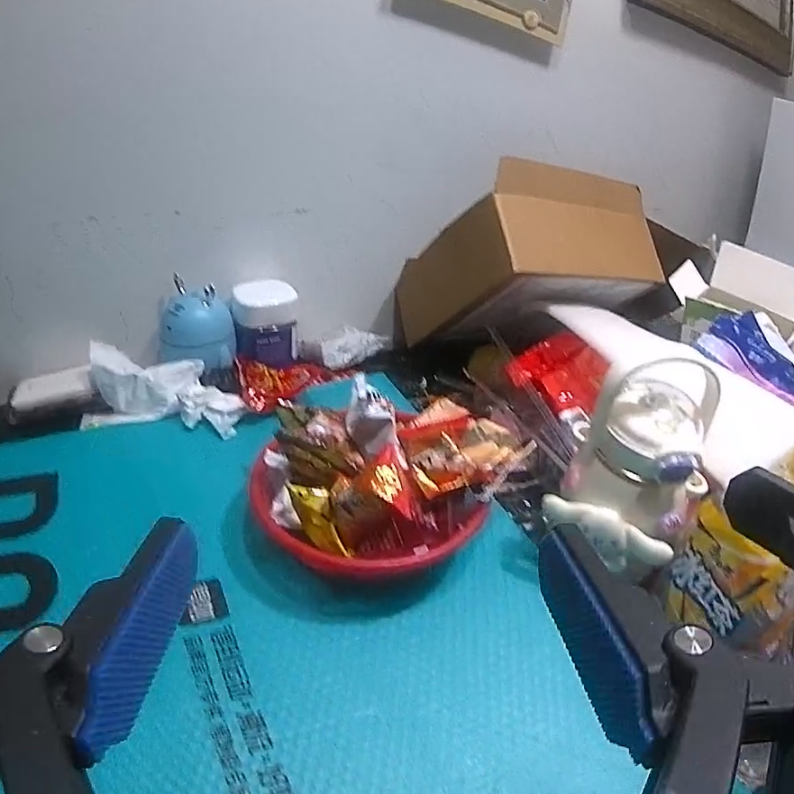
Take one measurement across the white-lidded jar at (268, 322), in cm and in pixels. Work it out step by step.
Actual span ≈ 6.6 cm
Opposite edges: (234, 321), (295, 324)
Apparent span = √((295 − 234)² + (324 − 321)²) = 61 px
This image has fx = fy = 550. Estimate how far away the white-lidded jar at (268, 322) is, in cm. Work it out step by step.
Depth = focal length × actual span ÷ apparent span = 550 × 6.6 ÷ 61 = 59.5 cm
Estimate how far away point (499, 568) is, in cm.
39.5
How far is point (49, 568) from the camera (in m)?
0.364
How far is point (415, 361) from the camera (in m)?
0.680
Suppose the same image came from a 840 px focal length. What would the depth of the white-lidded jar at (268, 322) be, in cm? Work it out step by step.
Depth = focal length × actual span ÷ apparent span = 840 × 6.6 ÷ 61 = 90.9 cm
